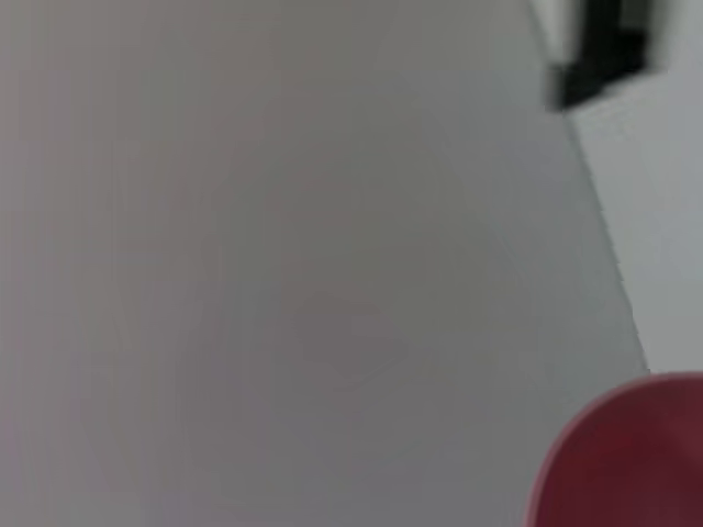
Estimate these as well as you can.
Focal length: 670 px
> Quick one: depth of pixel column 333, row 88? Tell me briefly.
Around 0.524m.
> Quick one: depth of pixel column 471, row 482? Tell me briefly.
Around 0.411m.
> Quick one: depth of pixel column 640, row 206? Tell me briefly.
Around 0.474m.
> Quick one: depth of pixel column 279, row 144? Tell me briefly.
Around 0.493m.
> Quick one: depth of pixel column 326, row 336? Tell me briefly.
Around 0.439m.
